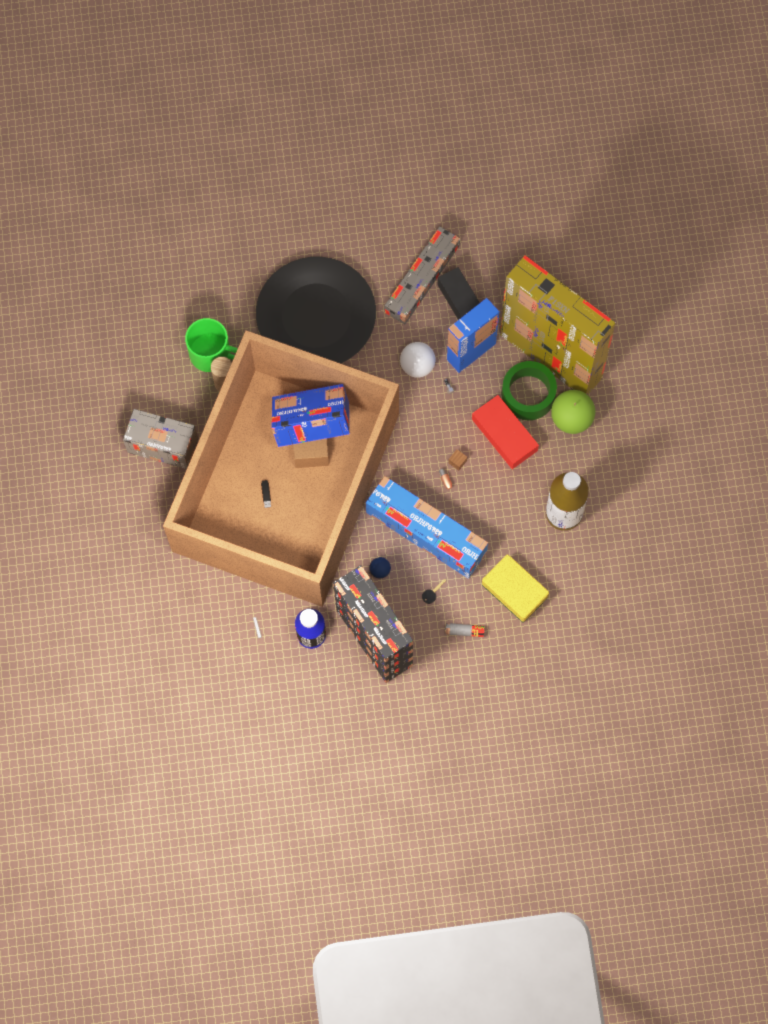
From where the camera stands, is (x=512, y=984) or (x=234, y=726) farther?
(x=234, y=726)

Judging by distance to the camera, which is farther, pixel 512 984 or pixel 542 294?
pixel 542 294

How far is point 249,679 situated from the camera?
4160 mm

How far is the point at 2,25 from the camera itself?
4.549 m

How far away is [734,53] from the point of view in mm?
4519

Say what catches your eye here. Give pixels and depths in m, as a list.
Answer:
- block (505, 432): 4.255 m
- cube (457, 460): 4.252 m

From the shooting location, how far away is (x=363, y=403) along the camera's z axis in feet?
14.025

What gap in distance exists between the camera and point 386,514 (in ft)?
13.710

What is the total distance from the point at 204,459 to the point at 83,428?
0.952 feet

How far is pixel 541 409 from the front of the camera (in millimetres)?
4255

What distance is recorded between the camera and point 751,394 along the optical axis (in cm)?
431.2

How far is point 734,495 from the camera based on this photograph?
425.4 cm

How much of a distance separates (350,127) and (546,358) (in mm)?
631

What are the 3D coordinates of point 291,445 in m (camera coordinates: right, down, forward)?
(-0.174, -0.125, 4.286)

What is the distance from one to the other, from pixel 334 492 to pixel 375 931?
81.7 cm

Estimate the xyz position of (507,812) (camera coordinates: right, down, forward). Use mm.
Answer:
(222, 540, 4086)

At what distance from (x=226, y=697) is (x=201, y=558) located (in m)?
0.261

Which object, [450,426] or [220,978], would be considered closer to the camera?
[220,978]
